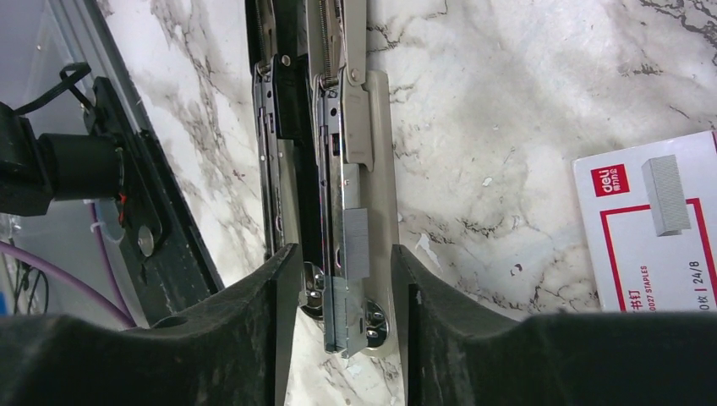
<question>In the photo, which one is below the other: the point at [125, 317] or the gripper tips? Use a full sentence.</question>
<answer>In the photo, the point at [125, 317] is below the gripper tips.</answer>
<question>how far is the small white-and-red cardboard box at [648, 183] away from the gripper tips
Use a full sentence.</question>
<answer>From the fingertips, the distance to the small white-and-red cardboard box at [648, 183] comes to 10.8 cm.</answer>
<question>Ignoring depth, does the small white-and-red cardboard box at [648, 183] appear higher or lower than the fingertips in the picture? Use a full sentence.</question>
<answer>In the picture, the small white-and-red cardboard box at [648, 183] appears higher than the fingertips.</answer>
